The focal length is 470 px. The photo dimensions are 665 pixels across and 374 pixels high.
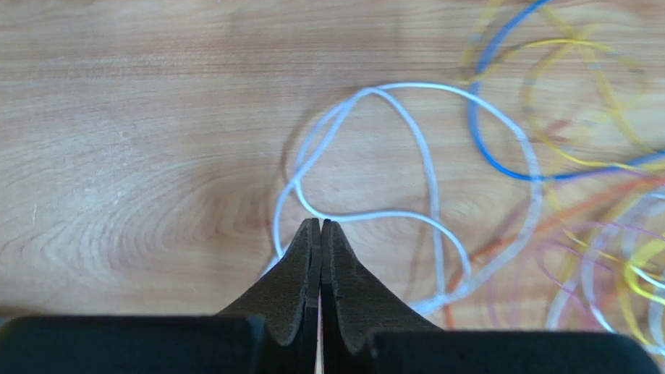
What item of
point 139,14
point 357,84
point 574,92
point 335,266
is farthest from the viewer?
point 574,92

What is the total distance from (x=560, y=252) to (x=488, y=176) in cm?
5.6

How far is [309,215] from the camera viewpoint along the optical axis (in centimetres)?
19.0

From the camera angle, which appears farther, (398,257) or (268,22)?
(398,257)

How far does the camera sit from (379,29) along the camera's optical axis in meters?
0.186

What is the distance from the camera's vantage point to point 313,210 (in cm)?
19.0

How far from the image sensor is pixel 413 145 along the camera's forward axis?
0.649 feet

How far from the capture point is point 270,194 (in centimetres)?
18.5

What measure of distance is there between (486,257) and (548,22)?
108 mm

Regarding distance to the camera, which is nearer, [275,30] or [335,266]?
[335,266]

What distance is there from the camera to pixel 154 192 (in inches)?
6.80

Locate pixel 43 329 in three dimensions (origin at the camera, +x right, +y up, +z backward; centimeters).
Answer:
(-2.0, -1.0, -3.2)

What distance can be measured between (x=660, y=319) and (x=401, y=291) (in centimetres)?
15.2

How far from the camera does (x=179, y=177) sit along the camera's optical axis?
174mm

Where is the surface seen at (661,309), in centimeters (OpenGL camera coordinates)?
(17.3, -6.5, -25.0)

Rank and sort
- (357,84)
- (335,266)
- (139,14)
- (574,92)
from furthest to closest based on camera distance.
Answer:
(574,92) → (357,84) → (139,14) → (335,266)

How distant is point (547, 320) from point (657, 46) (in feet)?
0.465

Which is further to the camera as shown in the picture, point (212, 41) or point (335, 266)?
point (212, 41)

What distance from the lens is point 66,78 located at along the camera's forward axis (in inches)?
6.26

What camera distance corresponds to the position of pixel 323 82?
18.3cm

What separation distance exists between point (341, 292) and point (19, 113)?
136 millimetres

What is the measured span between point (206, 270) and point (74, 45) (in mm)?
94

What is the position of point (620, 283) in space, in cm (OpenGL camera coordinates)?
(14.5, -4.9, -23.9)
